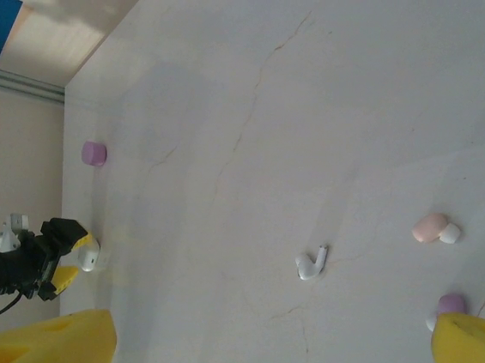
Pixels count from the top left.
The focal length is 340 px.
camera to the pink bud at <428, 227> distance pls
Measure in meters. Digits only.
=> 0.210
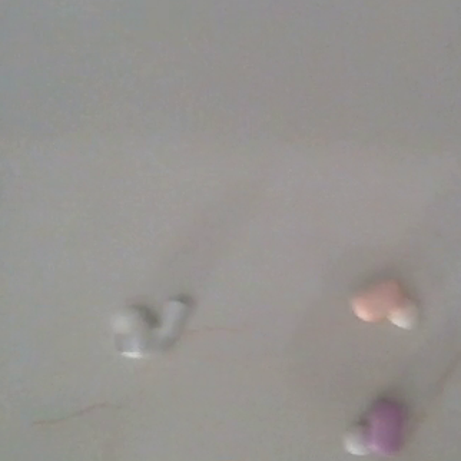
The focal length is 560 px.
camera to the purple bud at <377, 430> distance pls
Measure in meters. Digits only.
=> 0.230
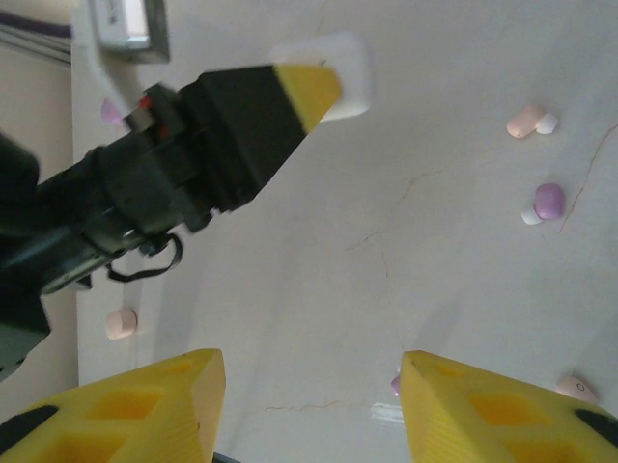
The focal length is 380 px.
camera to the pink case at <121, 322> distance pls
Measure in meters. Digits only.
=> 0.549
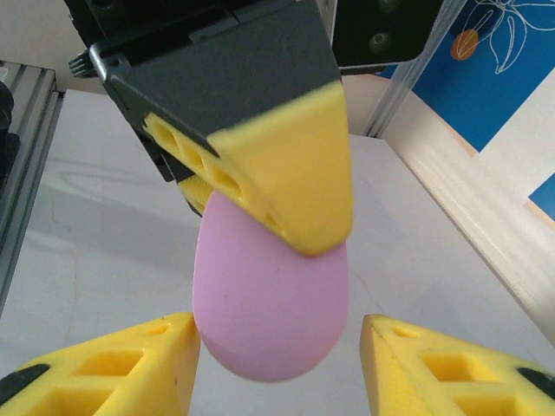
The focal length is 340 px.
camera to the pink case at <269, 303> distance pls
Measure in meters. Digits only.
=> 0.083
